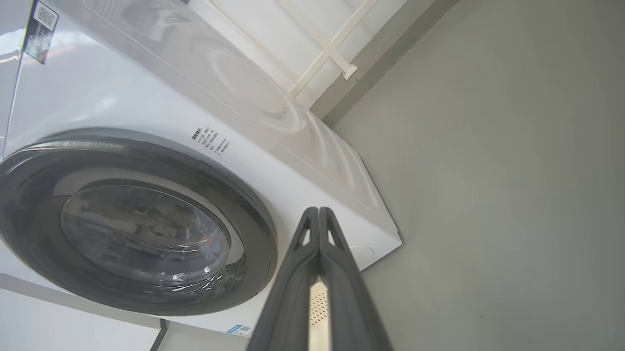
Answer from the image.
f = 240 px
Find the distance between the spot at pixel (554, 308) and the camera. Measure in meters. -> That's 0.339 m.
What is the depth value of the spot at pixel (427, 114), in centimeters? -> 76.7 cm, roughly.
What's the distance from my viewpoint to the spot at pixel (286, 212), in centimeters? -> Roughly 46.8 cm.
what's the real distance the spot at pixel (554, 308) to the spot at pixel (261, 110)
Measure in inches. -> roughly 23.5 in
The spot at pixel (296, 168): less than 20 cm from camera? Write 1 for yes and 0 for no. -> 0
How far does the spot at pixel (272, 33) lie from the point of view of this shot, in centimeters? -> Somewhere near 111.9 cm.
